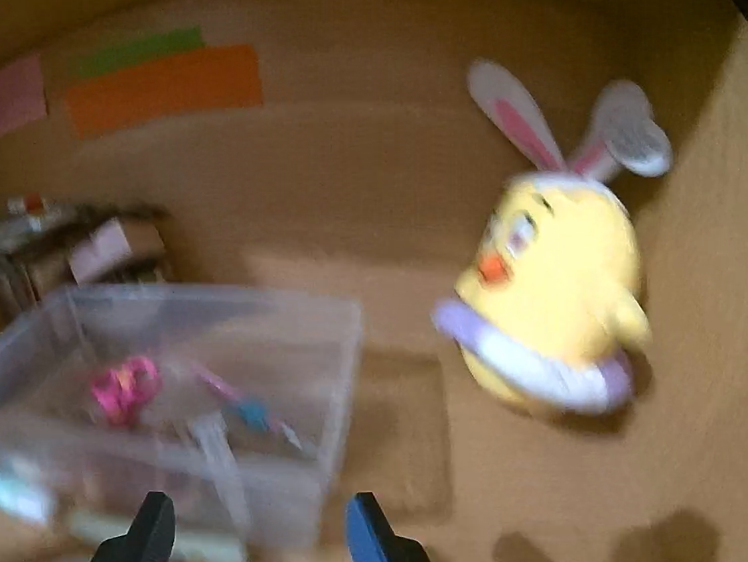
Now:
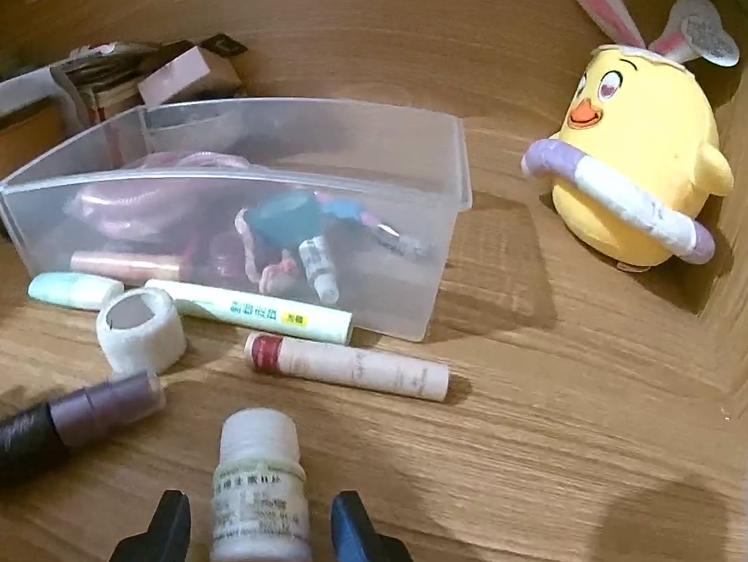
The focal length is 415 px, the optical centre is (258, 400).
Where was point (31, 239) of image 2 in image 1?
out of view
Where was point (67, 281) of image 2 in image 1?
[12, 487]
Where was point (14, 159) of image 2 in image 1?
out of view
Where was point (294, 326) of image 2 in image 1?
[199, 556]
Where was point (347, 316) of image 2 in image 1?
[243, 546]
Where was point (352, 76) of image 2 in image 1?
[270, 236]
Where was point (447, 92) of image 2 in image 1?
[363, 245]
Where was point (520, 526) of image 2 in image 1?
out of view
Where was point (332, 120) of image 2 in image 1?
[242, 311]
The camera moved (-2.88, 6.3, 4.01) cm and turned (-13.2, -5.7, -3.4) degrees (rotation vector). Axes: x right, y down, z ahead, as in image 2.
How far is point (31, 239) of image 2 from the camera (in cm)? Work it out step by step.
Match in image 1: out of view, so can't triangulate
Estimated depth ≈ 22.0 cm
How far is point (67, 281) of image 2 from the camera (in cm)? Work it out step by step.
Match in image 1: (12, 487)
Lens distortion: too large to triangulate
Estimated depth ≈ 22.1 cm
